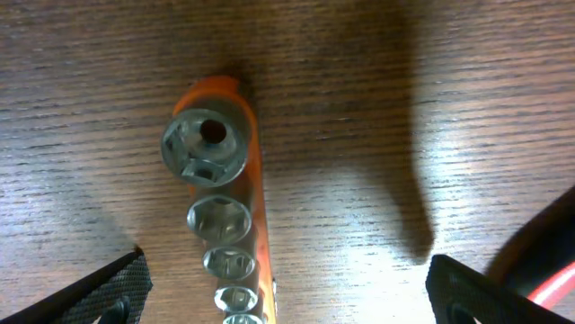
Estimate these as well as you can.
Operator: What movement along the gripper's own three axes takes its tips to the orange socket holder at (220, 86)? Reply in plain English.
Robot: The gripper-frame move from the fingertips to the orange socket holder is 13 millimetres left, 60 millimetres up and 10 millimetres back.
